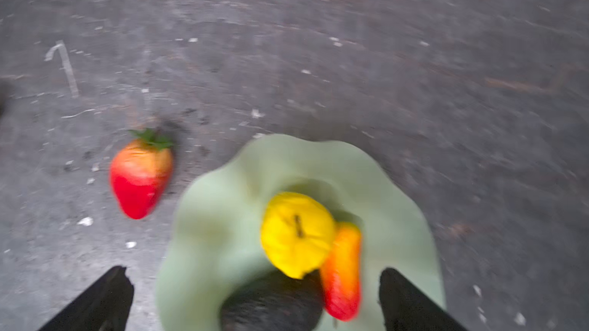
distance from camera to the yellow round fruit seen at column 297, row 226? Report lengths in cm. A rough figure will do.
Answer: Looking through the camera, the yellow round fruit seen at column 297, row 226 is about 20 centimetres away.
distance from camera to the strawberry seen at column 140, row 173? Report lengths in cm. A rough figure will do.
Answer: Looking through the camera, the strawberry seen at column 140, row 173 is about 23 centimetres away.
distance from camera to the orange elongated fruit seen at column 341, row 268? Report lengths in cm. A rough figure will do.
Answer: Looking through the camera, the orange elongated fruit seen at column 341, row 268 is about 21 centimetres away.
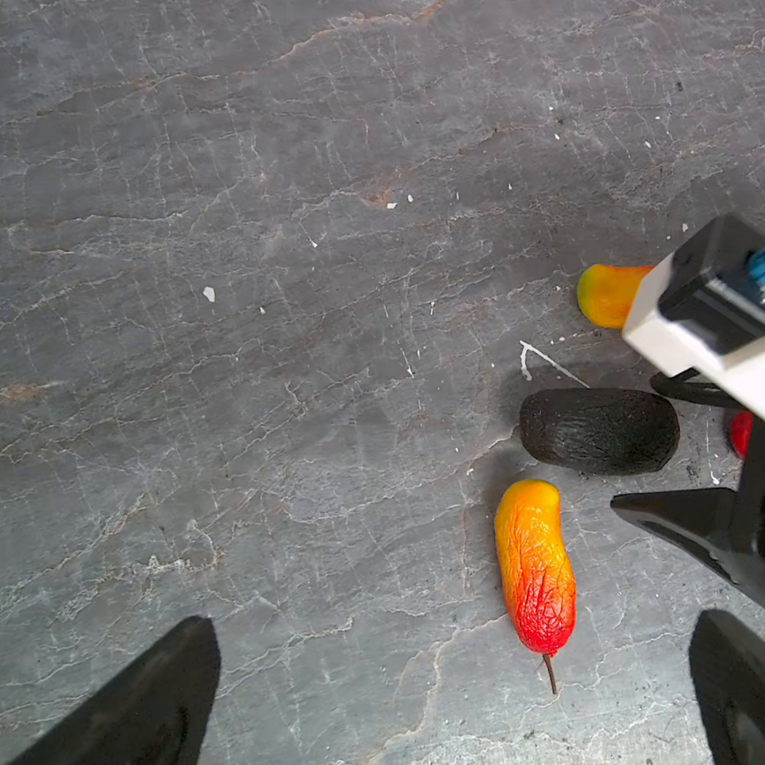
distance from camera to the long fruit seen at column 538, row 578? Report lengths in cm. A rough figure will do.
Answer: Looking through the camera, the long fruit seen at column 538, row 578 is about 25 centimetres away.
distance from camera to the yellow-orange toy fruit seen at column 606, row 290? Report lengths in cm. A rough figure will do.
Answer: Looking through the camera, the yellow-orange toy fruit seen at column 606, row 290 is about 29 centimetres away.
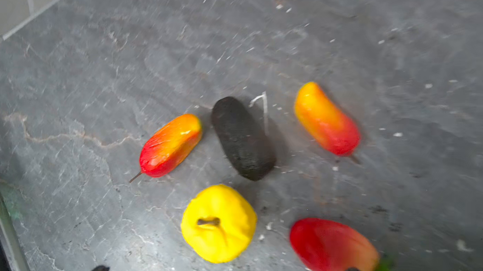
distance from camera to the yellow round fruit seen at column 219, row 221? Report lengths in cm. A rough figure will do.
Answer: Looking through the camera, the yellow round fruit seen at column 219, row 221 is about 20 centimetres away.
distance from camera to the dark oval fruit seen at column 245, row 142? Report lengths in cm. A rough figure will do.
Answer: Looking through the camera, the dark oval fruit seen at column 245, row 142 is about 23 centimetres away.
